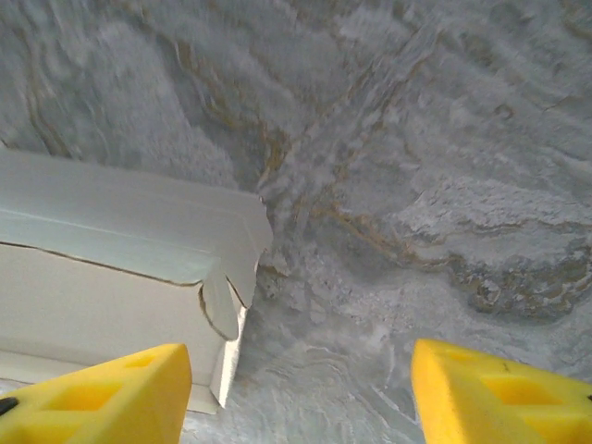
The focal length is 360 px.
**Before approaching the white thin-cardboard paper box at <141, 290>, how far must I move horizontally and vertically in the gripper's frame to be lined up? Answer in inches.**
Go 4.3 inches left and 3.1 inches down.

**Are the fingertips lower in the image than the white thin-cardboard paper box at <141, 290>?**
Yes.

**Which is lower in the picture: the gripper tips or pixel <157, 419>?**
Pixel <157, 419> is lower in the picture.

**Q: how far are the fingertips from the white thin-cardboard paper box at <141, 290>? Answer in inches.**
I estimate 7.6 inches.

